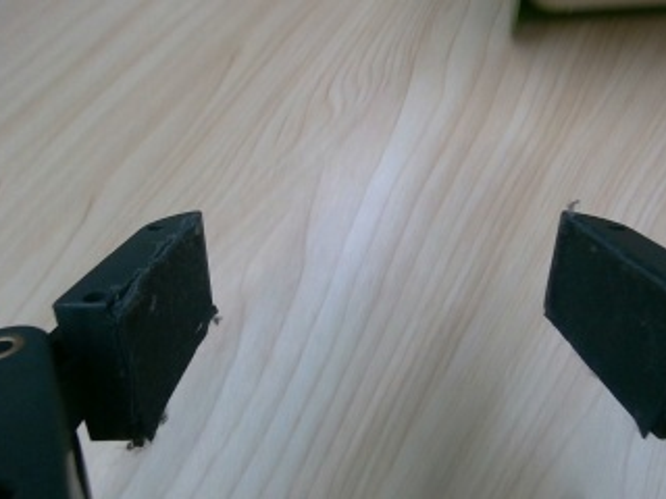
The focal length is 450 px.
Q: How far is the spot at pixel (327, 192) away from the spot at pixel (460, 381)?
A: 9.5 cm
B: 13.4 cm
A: A
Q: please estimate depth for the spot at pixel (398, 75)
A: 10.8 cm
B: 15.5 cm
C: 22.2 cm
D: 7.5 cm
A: C
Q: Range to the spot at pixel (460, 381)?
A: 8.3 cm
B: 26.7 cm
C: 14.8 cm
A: C
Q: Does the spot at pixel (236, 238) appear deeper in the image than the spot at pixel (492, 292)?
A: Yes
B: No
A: A
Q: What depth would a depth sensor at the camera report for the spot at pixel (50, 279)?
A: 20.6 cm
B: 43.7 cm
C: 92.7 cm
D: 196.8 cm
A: A
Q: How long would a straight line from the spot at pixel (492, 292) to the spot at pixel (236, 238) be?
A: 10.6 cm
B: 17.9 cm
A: A
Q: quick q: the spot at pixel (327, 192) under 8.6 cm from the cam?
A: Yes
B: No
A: B
